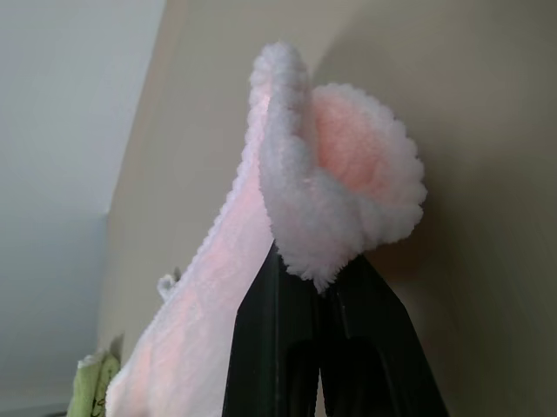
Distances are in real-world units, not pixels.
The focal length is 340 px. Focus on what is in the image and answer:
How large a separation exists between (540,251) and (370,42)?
79mm

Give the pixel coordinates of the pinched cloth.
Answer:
(336,187)

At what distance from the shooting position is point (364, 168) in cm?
8.4

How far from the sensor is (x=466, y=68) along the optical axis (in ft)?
0.277

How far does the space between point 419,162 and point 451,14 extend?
0.044 m

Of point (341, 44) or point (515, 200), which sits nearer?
point (515, 200)

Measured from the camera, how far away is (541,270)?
0.068 meters

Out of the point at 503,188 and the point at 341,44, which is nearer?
the point at 503,188

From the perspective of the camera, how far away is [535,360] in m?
0.067

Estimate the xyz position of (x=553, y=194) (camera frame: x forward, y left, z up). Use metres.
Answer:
(0.068, -0.056, 0.003)

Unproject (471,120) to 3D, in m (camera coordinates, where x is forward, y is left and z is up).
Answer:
(0.081, -0.047, 0.021)

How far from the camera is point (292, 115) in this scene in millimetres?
77

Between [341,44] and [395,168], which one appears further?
[341,44]

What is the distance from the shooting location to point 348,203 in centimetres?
6.5

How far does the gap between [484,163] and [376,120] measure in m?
0.027

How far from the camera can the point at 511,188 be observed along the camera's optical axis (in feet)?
0.242

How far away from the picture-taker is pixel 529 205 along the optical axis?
0.234 ft
